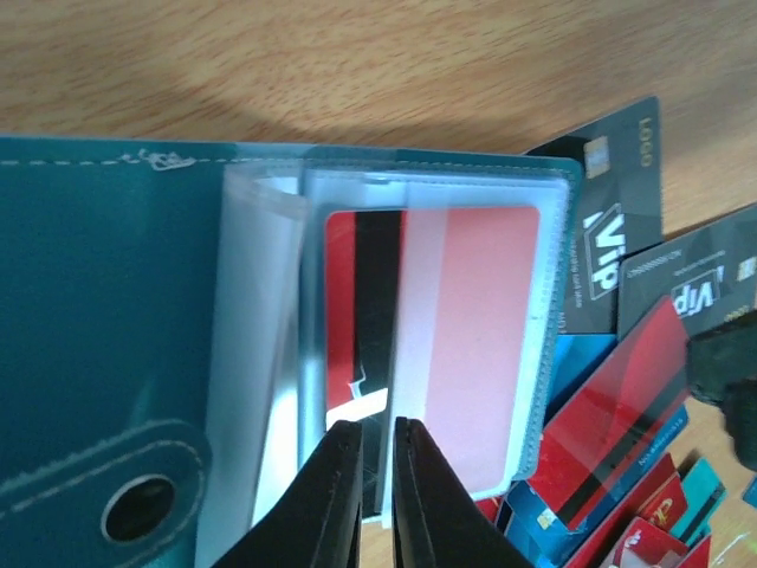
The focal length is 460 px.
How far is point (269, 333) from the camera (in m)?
0.094
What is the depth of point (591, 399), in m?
0.164
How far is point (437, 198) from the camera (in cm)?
10.3
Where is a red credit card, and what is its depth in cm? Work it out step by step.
Location: (610, 420)
Edge pixels: (542, 498), (685, 334)
Size in pixels = √((685 - 542)² + (498 - 334)²) = 218 px
Actual size ≈ 8.4 cm
Depth = focal length × actual size / size in pixels = 460 × 8.4 / 218 = 17.7 cm
